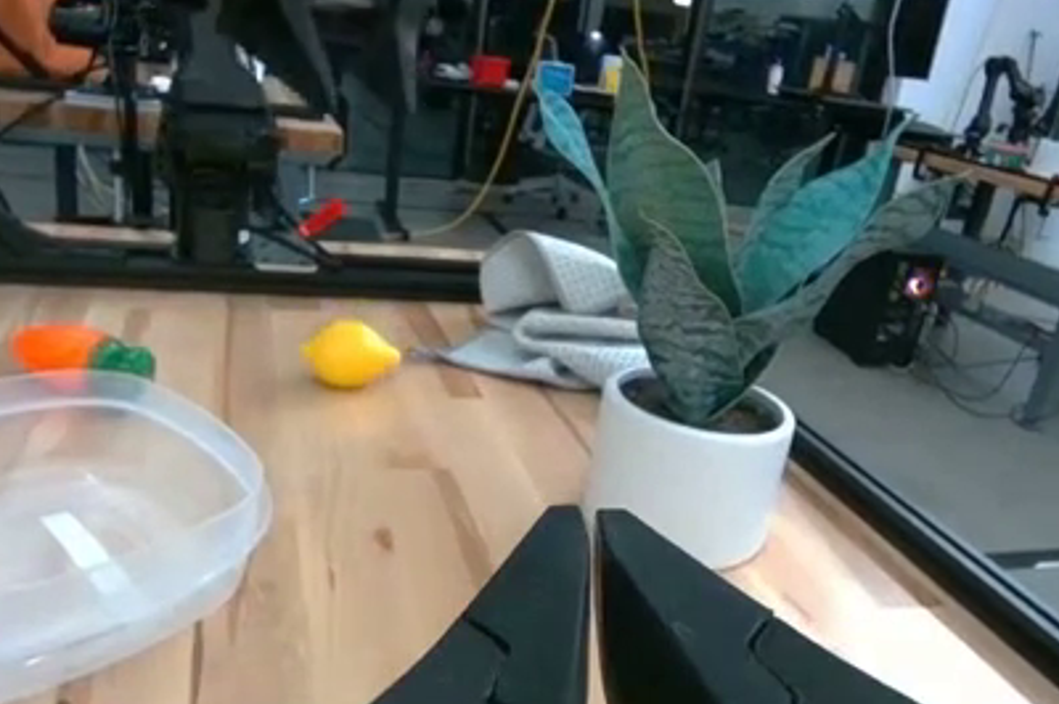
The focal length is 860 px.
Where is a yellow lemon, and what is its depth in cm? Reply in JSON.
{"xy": [353, 358], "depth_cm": 55.3}
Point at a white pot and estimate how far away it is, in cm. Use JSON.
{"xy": [694, 477], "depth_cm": 41.4}
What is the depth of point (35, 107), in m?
1.552
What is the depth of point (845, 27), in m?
4.084
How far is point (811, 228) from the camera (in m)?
0.407
